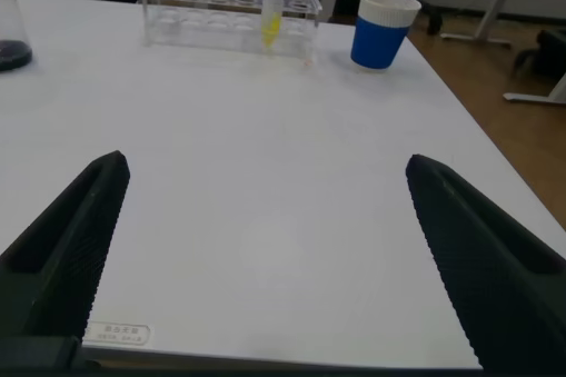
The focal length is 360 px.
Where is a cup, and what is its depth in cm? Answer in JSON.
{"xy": [388, 11], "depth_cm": 44.3}
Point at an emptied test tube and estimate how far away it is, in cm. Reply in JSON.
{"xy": [271, 25], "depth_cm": 49.2}
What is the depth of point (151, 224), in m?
0.28
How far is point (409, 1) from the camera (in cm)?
46.2
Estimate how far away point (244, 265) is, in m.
0.26
